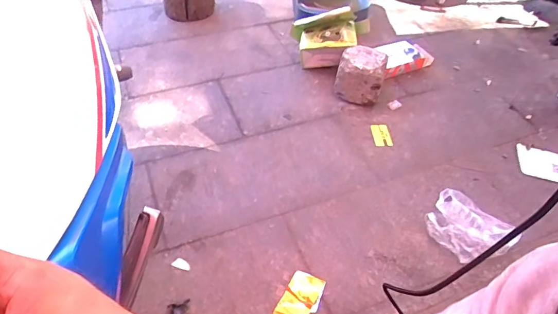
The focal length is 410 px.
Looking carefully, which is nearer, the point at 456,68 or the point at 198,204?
the point at 198,204

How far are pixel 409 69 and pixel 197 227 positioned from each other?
1043 mm

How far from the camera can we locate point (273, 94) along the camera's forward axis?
4.755 feet

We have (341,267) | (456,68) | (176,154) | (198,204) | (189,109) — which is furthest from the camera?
(456,68)

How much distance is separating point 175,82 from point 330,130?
0.589 metres

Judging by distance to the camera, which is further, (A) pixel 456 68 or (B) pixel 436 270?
(A) pixel 456 68

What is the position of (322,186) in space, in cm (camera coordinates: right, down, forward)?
(12.6, 8.4, 119.0)

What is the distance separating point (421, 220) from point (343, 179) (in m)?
0.247

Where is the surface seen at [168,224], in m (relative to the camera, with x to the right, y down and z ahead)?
(-0.291, 0.176, 1.081)

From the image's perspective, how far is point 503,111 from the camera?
150.6 centimetres

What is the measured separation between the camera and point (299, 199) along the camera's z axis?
1142 mm

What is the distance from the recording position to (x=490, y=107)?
4.998 feet

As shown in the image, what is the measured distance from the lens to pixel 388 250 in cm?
105.8

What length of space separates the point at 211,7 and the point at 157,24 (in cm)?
23.6

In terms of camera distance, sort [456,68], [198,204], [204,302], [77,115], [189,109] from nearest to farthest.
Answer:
[77,115] → [204,302] → [198,204] → [189,109] → [456,68]

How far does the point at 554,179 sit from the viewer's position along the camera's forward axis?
4.186 ft

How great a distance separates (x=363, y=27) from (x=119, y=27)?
0.996 metres

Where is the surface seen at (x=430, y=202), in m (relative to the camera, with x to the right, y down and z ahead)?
(0.431, 0.128, 1.169)

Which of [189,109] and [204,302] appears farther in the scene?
[189,109]

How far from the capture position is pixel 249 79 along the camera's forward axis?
4.924 ft

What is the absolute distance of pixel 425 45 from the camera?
180.6 centimetres

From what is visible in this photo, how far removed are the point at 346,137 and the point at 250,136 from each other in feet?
1.026

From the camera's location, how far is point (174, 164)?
1.213 m
